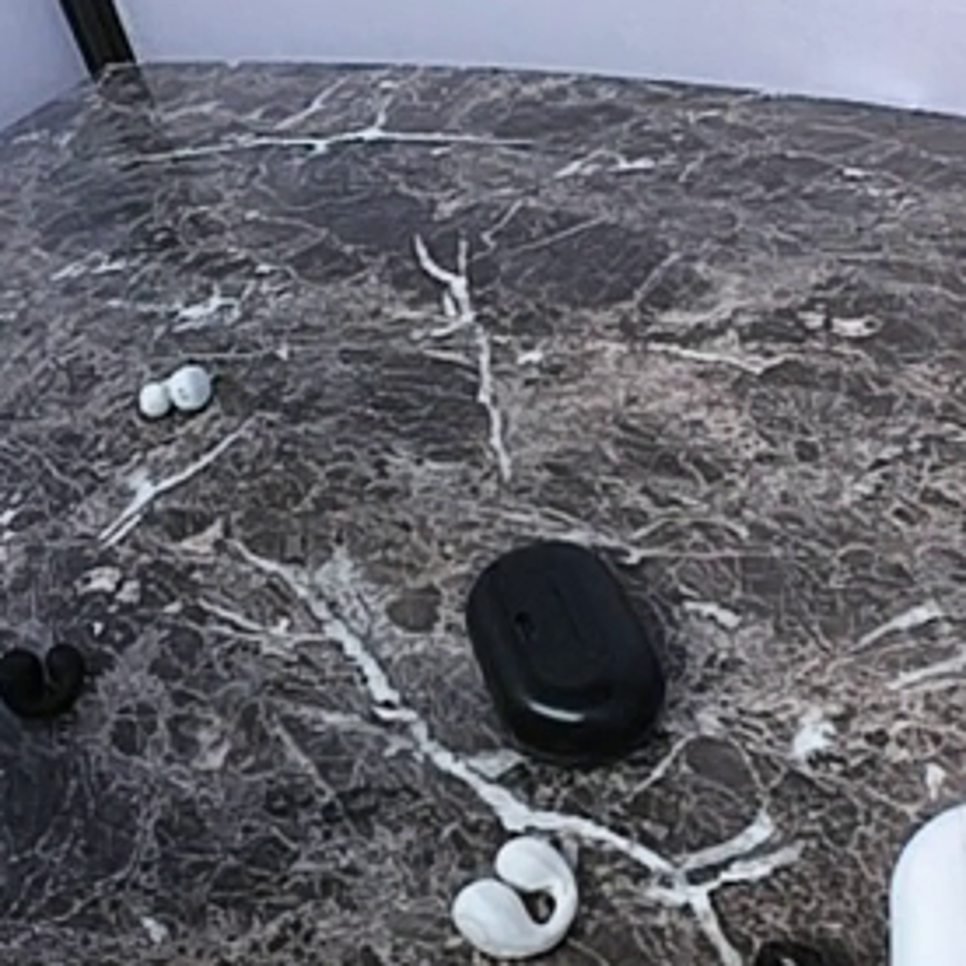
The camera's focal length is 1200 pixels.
Prompt: Should I tell someone to clear more table space for the glossy black charging case seen at 565,649 than for the tiny white earbud seen at 495,925?
Response: yes

Prompt: Would the claim that the glossy black charging case seen at 565,649 is larger than the tiny white earbud seen at 495,925 be incorrect for the real objects?
Response: no

